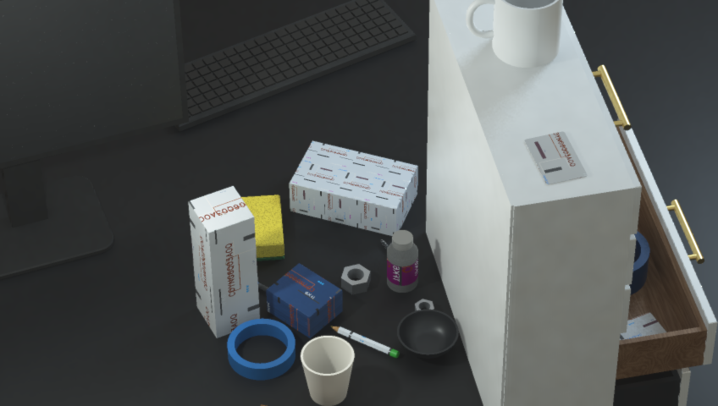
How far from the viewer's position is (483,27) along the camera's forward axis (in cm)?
311.5

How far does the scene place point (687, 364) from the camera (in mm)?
3167

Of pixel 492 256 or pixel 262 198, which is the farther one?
pixel 262 198

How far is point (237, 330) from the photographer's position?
332.8 cm

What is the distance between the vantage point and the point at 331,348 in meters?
3.258

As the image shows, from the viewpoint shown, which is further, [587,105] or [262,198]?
[262,198]

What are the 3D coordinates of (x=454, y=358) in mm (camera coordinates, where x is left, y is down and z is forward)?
(-135, 221, 3319)

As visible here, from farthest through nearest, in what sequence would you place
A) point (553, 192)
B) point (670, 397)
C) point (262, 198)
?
point (262, 198)
point (670, 397)
point (553, 192)

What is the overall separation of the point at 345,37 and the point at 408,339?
0.662 metres

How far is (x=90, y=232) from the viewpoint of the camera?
11.458ft

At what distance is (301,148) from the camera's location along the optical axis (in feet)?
11.926

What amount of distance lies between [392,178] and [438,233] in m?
0.142

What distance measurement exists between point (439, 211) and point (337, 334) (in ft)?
0.755

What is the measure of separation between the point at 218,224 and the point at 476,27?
1.504 feet

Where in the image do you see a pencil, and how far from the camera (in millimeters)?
(367, 342), 3330 millimeters

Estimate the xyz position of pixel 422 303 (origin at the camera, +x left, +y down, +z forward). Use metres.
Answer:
(-0.091, 0.145, 3.380)

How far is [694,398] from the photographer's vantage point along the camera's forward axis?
326.1cm

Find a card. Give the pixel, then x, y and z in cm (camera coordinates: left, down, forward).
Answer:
[555, 157], at (-24.7, -5.7, 293.1)

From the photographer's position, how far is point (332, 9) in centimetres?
385.4
